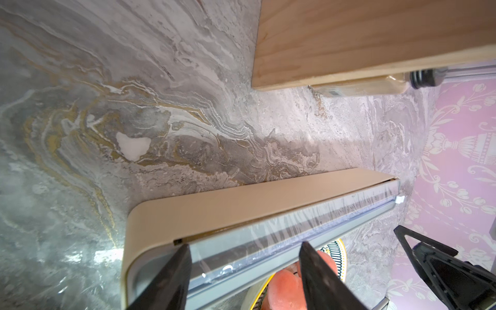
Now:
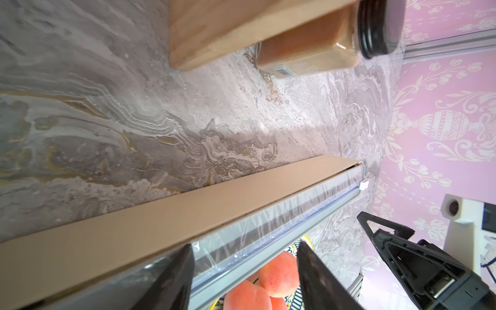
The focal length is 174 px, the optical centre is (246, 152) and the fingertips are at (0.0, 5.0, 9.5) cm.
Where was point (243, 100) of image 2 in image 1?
[297, 114]
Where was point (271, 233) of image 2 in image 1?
[316, 228]
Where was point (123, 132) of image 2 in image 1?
[217, 135]
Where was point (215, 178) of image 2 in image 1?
[270, 178]
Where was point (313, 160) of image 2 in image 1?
[350, 170]
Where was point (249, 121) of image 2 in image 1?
[300, 132]
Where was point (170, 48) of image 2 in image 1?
[253, 74]
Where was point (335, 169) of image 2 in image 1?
[373, 181]
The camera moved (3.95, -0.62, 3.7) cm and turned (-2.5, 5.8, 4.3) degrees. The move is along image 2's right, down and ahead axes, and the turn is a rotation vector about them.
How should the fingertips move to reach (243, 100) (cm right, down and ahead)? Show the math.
Same point in image 1: (297, 114)
Lens distortion: small
Corrected for the turn = (297, 114) rotated by (2.5, -5.8, -4.3) degrees = (276, 104)
Disparity in x = 276 - 243 = 33 px
Pixels from centre = 276 - 246 = 30 px
Depth = (focal length * move right - pixels from centre * move ahead) / disparity = (174 * 3.95 - 30 * 3.7) / 33 = (687.3 - 111) / 33 = 576.3 / 33 = 17.5 cm
Right of the camera ≈ -0.3 cm
Down from the camera ≈ -4.9 cm
Offset = (right, down, depth) - fingertips = (-0.3, -4.9, 17.5) - (0.0, 5.0, 9.5) = (-0.3, -9.9, 8.0) cm
Would the fingertips close on that exact spot? no
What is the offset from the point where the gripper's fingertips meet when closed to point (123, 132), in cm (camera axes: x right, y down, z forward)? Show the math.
Same point in image 1: (217, 135)
Lens distortion: small
Corrected for the turn = (217, 135) rotated by (2.5, -5.8, -4.3) degrees = (197, 130)
Disparity in x = 197 - 123 = 74 px
Pixels from centre = 197 - 246 = -49 px
Depth = (focal length * move right - pixels from centre * move ahead) / disparity = (174 * 3.95 - (-49) * 3.7) / 74 = (687.3 - (-181.3)) / 74 = 868.6 / 74 = 11.7 cm
Right of the camera = (x - centre x) * depth / focal length = (123 - 246) * 11.7 / 174 = -8.3 cm
Down from the camera = (y - centre y) * depth / focal length = (132 - 152) * 11.7 / 174 = -1.3 cm
Offset = (right, down, depth) - fingertips = (-8.3, -1.3, 11.7) - (0.0, 5.0, 9.5) = (-8.3, -6.3, 2.2) cm
Would the fingertips close on that exact spot? no
